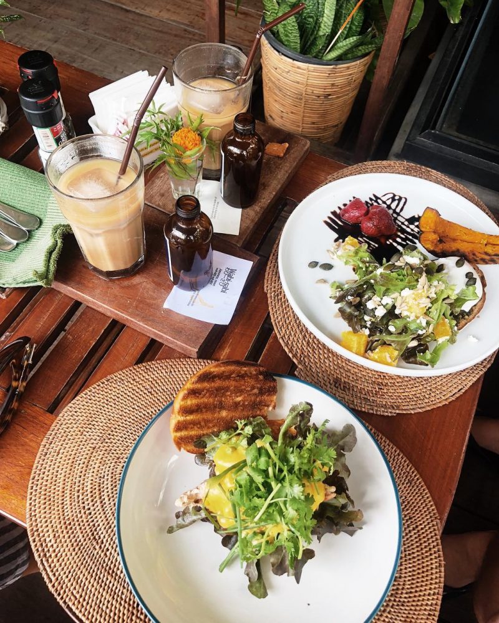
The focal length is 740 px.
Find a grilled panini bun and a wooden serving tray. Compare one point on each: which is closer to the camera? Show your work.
Grilled panini bun: pixel (219, 400), depth ~ 71.0 cm
Wooden serving tray: pixel (144, 291), depth ~ 82.9 cm
Compare the depths: 71.0 < 82.9
Closer: grilled panini bun
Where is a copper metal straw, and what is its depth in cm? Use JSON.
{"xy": [140, 119], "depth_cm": 70.6}
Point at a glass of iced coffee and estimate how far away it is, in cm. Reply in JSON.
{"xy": [101, 201], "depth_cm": 72.5}
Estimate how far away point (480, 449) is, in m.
1.144
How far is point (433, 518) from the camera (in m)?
0.710
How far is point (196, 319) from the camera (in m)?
0.807
